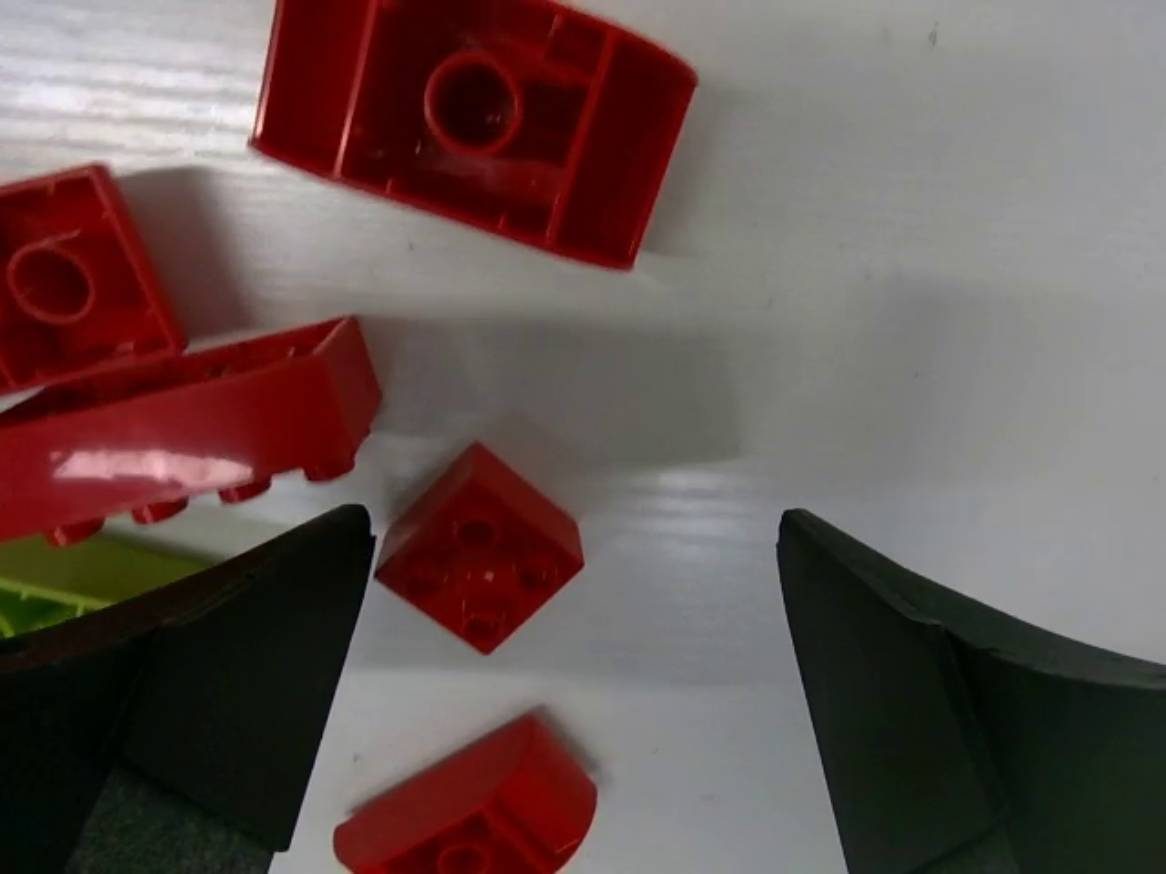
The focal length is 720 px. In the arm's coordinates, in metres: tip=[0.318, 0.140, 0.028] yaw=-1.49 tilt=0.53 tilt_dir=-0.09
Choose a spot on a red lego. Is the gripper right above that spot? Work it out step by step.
Red lego: pixel (520, 119)
Going straight down, the gripper lands at: (568, 505)
Gap right in the image ≈ -0.008 m
Gap up in the image ≈ 0.075 m
Image right, in the arm's axes = (cos(yaw), sin(yaw)) = (cos(-1.49), sin(-1.49)) = (0.081, -0.997)
Image up, in the arm's axes = (-sin(yaw), cos(yaw)) = (0.997, 0.081)
Move = gap right × image right + gap up × image up = -0.008 × (0.081, -0.997) + 0.075 × (0.997, 0.081) = (0.074, 0.014) m
Target = tip + move = (0.318, 0.140) + (0.074, 0.014) = (0.392, 0.154) m
Distance to move = √(0.074² + 0.014²) = 0.075 m
Lined up (within 0.02 m)? 0.075 ≥ 0.02, so no
